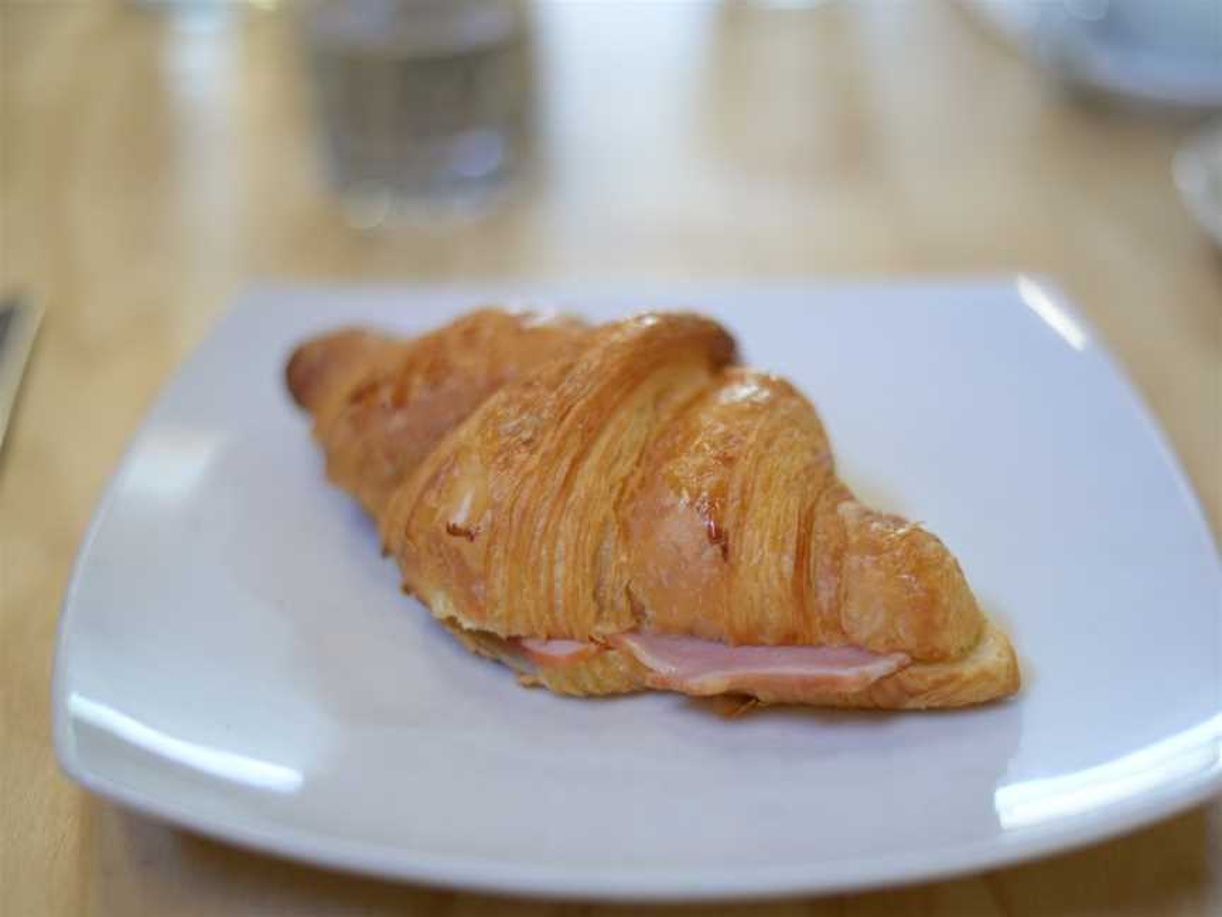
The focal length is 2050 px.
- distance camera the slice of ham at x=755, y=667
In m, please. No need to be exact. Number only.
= 0.40
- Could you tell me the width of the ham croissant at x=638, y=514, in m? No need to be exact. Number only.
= 0.08
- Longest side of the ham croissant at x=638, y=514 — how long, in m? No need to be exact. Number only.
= 0.16
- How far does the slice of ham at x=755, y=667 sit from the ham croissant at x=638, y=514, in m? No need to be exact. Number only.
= 0.04
